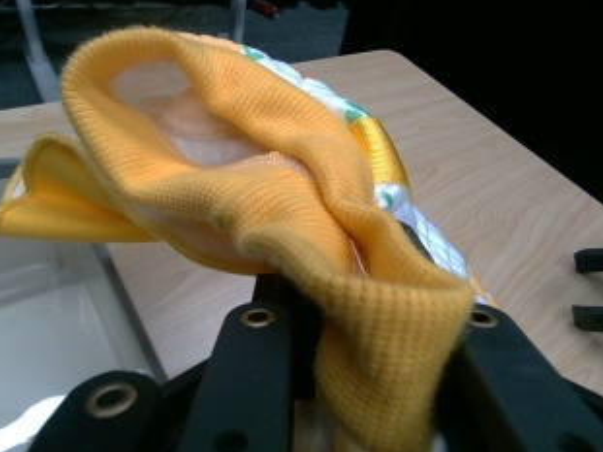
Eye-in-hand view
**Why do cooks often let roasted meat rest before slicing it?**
Resting helps the meat hold on to its juices when it is cut.

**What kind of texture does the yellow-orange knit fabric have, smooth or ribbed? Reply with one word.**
Ribbed

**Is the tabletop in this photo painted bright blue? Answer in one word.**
No

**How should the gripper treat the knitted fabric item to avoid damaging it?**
Grip it gently without tugging.

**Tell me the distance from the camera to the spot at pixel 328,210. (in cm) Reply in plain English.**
In this image, the depth of the spot at pixel 328,210 is roughly 8.4 cm.

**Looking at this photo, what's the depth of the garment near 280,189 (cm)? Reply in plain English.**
Looking through the camera, the garment near 280,189 is about 8.1 cm away.

